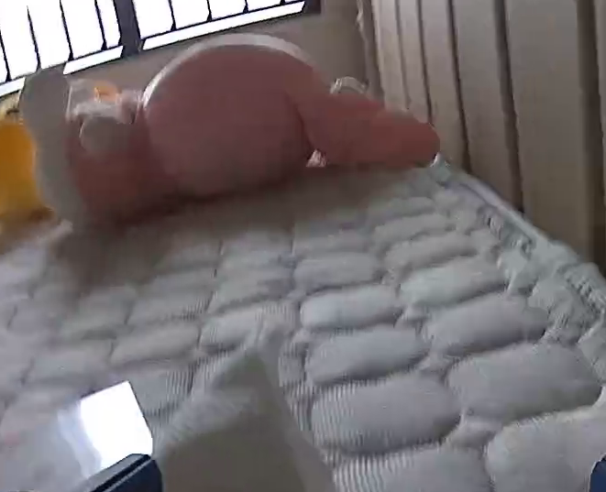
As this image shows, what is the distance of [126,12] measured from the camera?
2.180 meters

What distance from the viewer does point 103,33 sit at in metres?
2.208

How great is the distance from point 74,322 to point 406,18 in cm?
71.7

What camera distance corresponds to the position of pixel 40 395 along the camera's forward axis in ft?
1.407

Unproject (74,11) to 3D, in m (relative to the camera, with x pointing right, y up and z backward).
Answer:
(-0.799, 0.816, -2.181)

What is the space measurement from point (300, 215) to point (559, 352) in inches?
15.22

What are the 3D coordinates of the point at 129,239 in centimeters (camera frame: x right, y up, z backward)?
(-20.1, 0.9, -77.5)

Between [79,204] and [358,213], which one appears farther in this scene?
[79,204]

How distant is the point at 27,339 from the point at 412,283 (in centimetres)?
32.3

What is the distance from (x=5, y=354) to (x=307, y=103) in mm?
449

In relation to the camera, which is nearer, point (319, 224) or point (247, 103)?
point (319, 224)

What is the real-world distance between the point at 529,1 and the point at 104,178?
54.7 centimetres

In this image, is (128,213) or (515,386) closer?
(515,386)

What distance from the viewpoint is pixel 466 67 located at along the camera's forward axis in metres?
0.719

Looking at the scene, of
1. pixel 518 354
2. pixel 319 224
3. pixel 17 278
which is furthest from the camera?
pixel 17 278

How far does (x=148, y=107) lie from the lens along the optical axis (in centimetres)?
81.6

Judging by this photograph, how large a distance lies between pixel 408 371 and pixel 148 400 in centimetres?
15.2

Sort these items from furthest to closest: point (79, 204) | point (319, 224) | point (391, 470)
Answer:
point (79, 204) → point (319, 224) → point (391, 470)

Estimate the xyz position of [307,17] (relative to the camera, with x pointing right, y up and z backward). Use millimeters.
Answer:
(4, 747, -2154)

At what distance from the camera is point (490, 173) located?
0.691 metres

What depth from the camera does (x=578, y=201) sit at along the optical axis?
459 mm

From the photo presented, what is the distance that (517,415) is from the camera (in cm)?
28.3

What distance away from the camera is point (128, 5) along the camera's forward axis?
2176 millimetres
